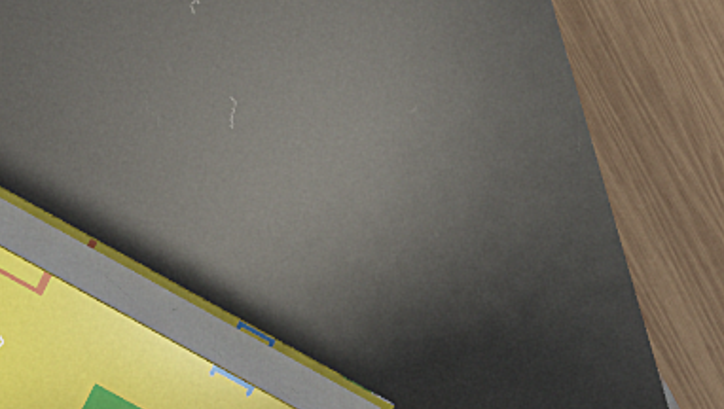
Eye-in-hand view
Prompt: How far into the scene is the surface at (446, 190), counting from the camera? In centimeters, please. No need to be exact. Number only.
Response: 20

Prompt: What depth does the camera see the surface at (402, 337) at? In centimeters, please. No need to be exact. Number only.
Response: 21

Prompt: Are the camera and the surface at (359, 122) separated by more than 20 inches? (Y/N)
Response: N

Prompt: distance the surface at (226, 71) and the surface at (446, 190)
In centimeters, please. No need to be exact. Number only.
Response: 4

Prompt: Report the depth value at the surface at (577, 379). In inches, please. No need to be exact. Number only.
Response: 8

